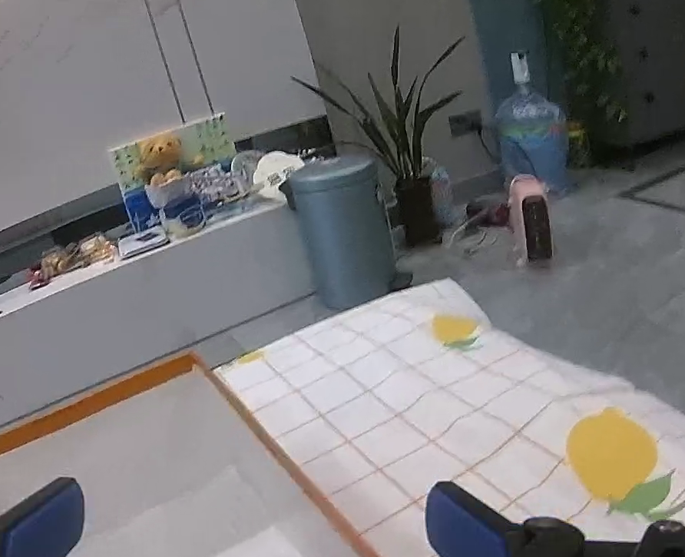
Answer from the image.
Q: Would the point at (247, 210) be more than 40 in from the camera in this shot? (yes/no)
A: yes
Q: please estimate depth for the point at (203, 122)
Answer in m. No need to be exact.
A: about 1.74 m
